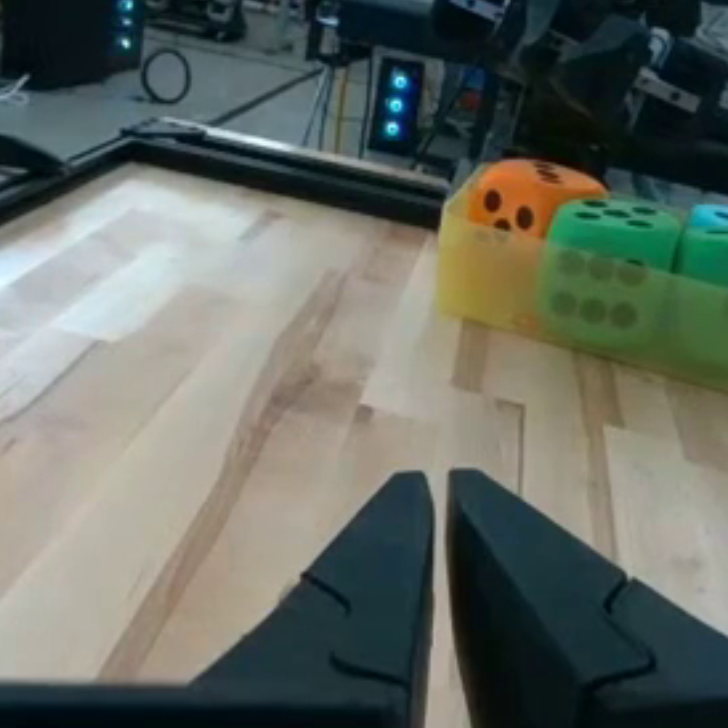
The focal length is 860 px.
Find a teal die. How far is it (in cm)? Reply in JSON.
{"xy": [612, 237], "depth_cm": 53.5}
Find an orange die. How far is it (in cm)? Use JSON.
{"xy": [519, 195], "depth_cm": 62.0}
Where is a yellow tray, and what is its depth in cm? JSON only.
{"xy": [718, 338], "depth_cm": 52.9}
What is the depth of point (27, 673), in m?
0.266
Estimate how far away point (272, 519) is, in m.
0.355
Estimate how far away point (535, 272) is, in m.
0.549
